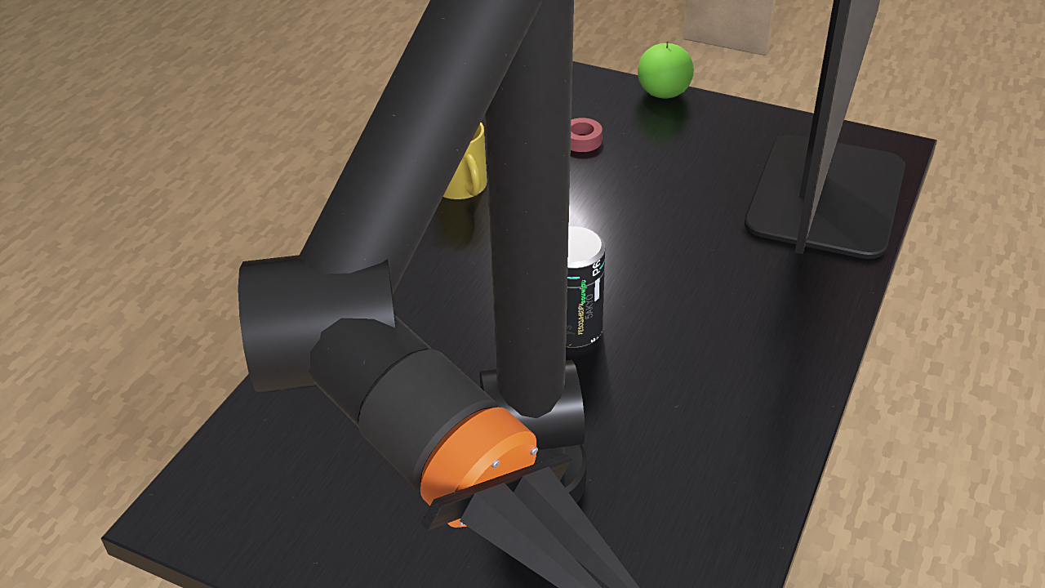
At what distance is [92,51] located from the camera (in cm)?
314.6

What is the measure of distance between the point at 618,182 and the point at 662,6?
1979mm

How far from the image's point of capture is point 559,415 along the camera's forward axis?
96.7 cm

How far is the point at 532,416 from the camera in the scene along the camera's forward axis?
0.964m

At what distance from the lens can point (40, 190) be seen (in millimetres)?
2650

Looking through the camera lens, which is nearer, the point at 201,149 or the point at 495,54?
the point at 495,54

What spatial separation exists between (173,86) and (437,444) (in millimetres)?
2658

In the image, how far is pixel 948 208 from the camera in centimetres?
251.0

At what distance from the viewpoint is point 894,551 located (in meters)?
1.833

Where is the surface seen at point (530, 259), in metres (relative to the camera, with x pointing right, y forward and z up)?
(0.006, 0.824, 0.026)

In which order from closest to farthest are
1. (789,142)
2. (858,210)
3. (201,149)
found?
1. (858,210)
2. (789,142)
3. (201,149)

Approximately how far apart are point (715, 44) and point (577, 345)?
2.071 meters

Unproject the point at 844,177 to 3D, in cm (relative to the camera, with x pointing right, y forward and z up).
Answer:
(40.9, 140.8, 14.8)

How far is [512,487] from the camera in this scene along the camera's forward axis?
0.585 m

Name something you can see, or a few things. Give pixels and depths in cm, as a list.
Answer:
- monitor (853, 170): 142.0 cm

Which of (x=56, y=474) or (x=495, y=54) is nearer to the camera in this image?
(x=495, y=54)

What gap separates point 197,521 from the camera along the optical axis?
41.20 inches

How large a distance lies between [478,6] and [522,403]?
1.350 ft
